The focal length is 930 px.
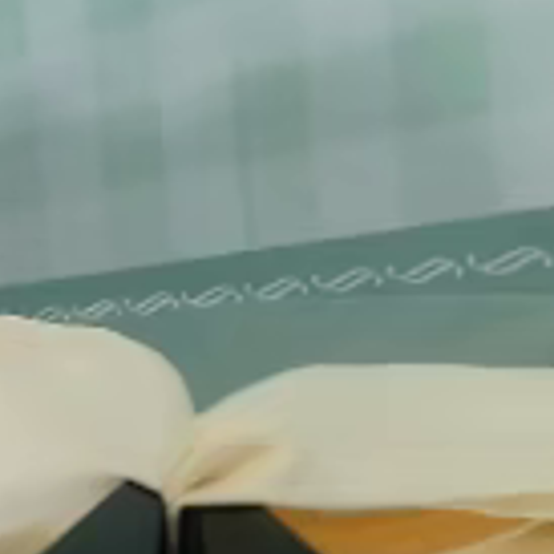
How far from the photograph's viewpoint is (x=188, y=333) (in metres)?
0.450

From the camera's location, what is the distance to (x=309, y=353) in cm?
42.3

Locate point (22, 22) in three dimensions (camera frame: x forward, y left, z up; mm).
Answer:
(490, 136, 137)

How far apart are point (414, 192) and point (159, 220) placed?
0.128 meters

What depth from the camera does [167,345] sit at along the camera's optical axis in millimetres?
455

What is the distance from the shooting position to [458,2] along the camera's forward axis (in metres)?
0.394

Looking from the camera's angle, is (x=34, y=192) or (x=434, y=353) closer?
(x=434, y=353)

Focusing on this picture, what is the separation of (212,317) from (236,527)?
11.53 inches

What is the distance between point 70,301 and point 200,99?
126 mm

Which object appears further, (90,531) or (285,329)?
(285,329)

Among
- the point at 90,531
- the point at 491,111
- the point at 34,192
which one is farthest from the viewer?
the point at 34,192

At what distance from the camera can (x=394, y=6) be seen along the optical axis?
40.5 cm

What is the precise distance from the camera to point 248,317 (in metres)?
0.436

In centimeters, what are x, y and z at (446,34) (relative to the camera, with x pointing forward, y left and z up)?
(39.6, -6.9, 10.0)

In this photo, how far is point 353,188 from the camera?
0.414 m

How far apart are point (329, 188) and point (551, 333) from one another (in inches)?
4.39

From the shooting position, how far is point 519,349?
0.383m

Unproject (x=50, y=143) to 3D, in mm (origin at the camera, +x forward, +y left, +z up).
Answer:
(484, 120, 71)

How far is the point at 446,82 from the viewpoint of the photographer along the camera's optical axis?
0.396 m

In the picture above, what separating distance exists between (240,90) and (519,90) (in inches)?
4.91

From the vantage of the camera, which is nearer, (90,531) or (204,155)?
(90,531)

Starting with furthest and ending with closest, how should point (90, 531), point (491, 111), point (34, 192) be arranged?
point (34, 192)
point (491, 111)
point (90, 531)
